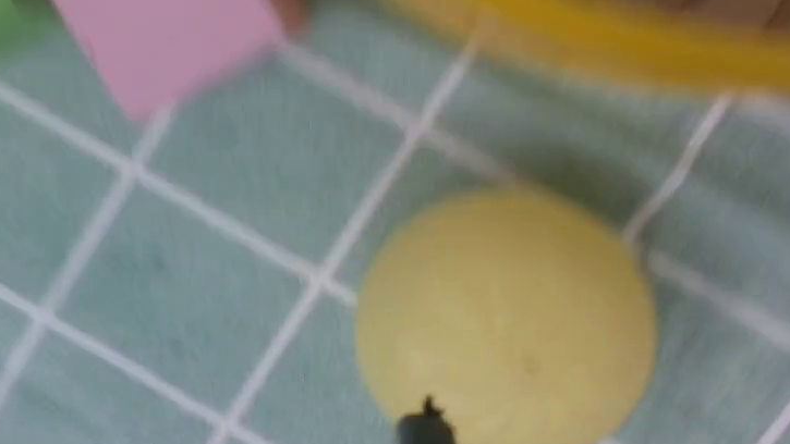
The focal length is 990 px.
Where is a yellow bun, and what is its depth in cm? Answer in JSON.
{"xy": [505, 303], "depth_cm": 17.6}
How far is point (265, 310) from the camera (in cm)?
21.9
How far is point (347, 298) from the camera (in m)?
0.216
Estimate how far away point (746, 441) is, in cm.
20.9
